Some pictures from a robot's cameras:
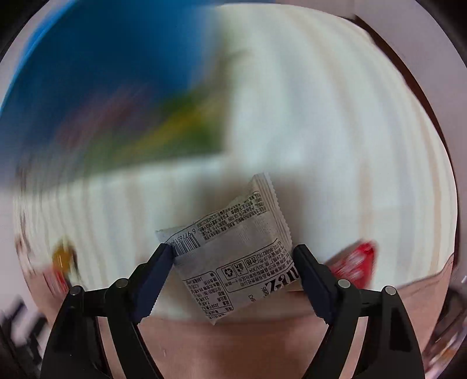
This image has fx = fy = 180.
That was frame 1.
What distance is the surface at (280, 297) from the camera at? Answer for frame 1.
approximately 4.5 inches
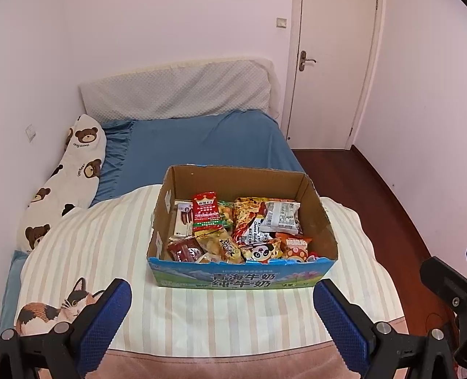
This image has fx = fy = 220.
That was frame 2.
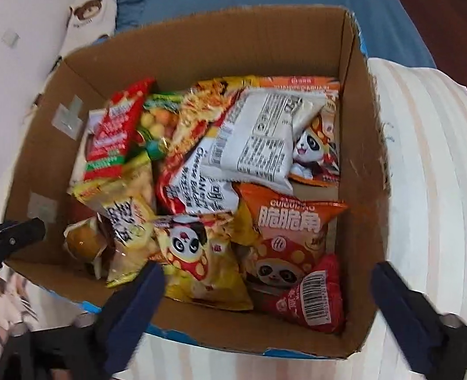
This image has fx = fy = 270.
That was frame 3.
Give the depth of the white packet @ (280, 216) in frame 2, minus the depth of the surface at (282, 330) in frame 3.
12.3 inches
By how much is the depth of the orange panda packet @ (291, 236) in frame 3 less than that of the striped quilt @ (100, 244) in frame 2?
9.8 inches
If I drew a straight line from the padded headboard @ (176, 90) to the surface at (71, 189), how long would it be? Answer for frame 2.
approximately 41.2 inches
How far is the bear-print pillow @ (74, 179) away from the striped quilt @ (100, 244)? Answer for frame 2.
approximately 34.3 inches
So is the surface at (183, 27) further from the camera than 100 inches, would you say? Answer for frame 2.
nope
